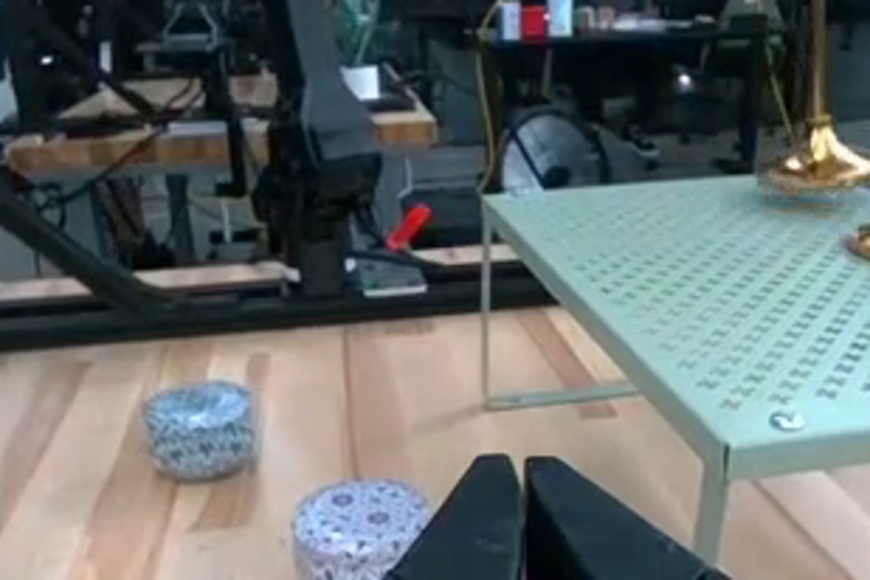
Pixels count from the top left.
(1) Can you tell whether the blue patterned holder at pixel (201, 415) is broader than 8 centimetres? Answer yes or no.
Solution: no
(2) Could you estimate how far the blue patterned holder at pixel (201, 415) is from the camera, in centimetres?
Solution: 51.2 centimetres
